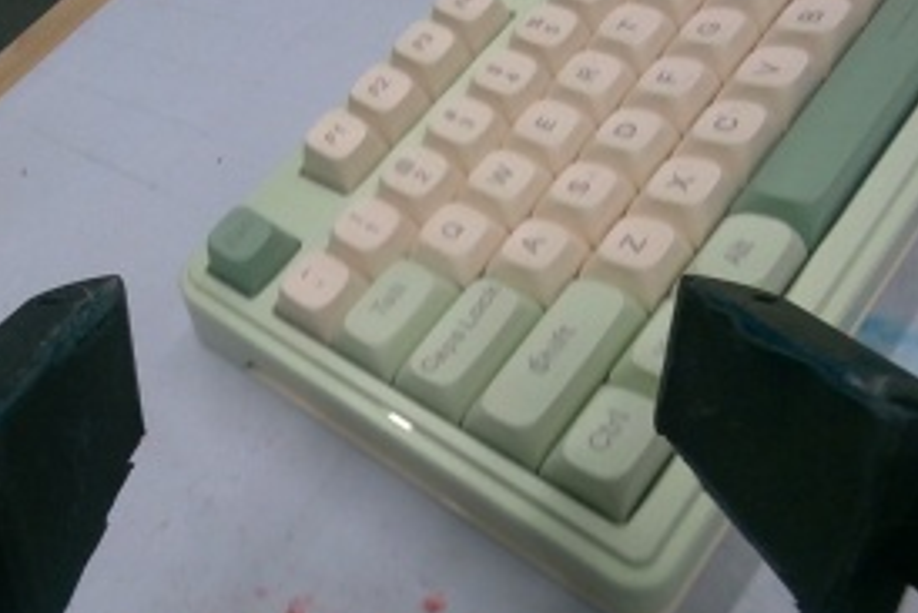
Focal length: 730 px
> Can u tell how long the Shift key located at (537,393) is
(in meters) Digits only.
0.040
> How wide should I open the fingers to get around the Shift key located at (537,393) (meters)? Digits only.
0.016
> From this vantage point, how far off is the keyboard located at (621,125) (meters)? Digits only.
0.170
